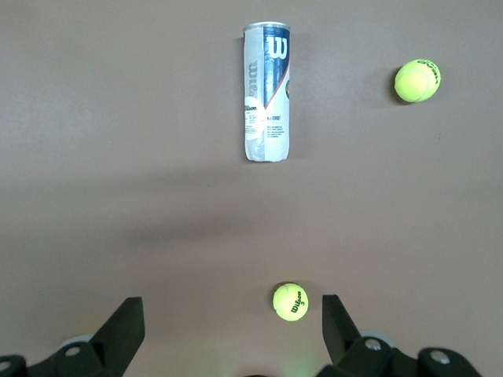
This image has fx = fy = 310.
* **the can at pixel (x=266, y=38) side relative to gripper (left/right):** right
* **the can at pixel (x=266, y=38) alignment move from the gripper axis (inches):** right by 1; up by 10
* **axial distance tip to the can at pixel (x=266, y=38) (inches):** 12
